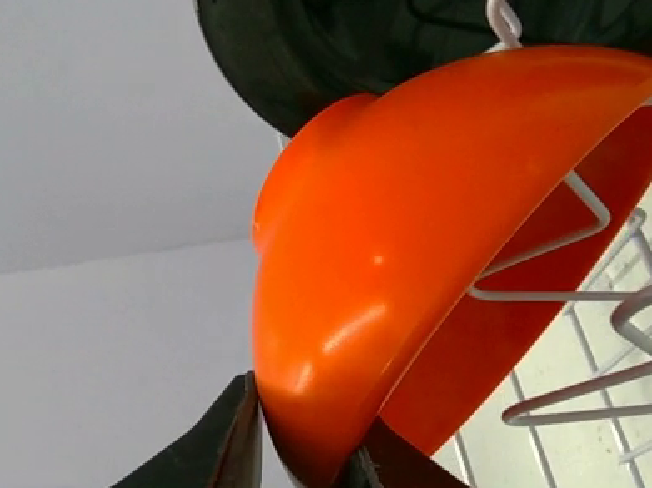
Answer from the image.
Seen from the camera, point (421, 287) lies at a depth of 10.0 centimeters.
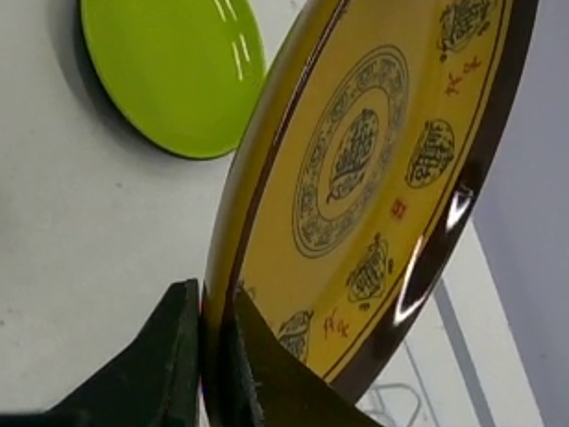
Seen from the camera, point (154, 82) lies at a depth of 42.8 centimeters.
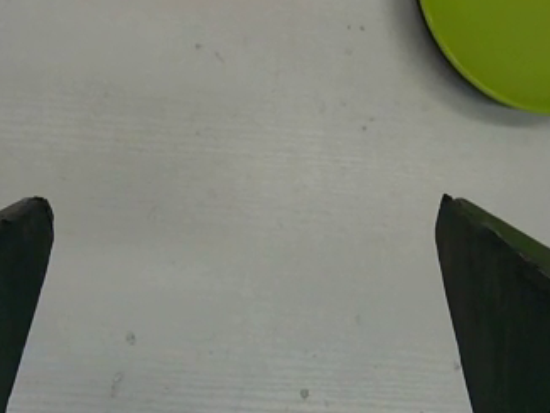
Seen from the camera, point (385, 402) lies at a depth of 35.6 centimeters.
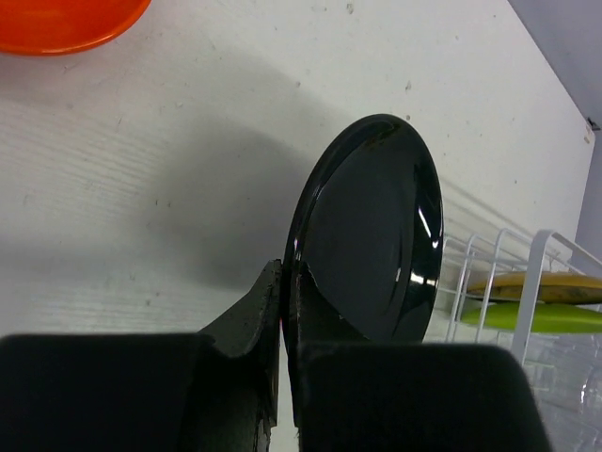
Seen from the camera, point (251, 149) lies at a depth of 24.6 centimeters.
